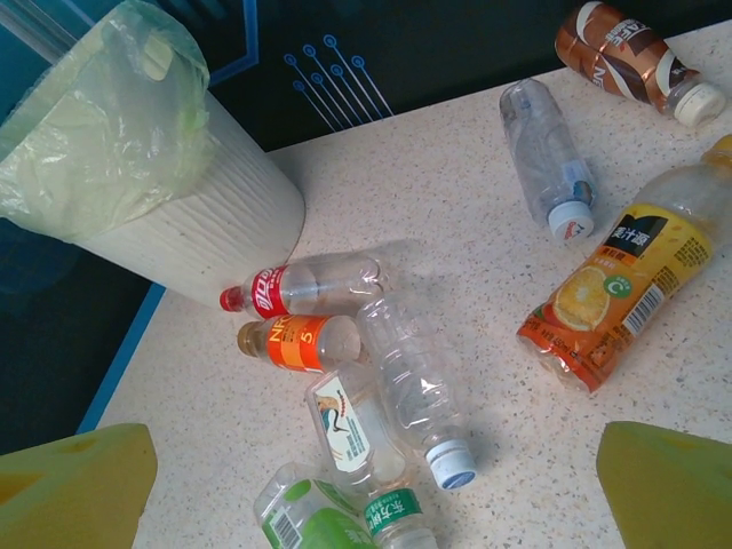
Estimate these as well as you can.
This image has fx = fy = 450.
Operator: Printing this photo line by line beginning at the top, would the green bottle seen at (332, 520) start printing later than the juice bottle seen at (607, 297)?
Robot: yes
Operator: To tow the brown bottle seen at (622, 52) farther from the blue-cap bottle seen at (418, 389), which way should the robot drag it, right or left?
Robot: right
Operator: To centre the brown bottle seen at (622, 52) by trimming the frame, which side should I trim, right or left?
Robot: left
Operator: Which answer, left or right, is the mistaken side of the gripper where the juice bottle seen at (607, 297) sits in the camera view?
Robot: left
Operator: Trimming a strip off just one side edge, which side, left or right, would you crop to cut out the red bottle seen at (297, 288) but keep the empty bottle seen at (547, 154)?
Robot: left
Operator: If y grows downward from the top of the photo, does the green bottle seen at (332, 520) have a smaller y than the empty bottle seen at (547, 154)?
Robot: no
